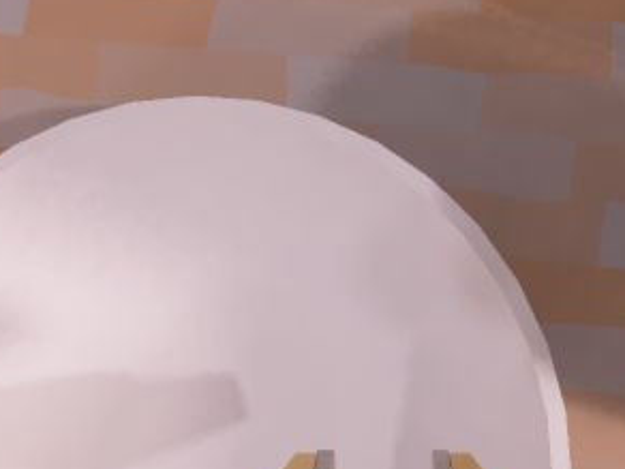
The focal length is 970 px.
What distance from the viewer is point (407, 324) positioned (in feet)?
0.610

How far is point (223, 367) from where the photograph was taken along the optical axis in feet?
0.652

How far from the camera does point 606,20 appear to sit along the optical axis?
0.674 ft

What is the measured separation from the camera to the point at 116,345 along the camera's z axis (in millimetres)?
204

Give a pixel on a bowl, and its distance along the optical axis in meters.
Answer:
[146,429], 0.199 meters

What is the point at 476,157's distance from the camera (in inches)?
8.02
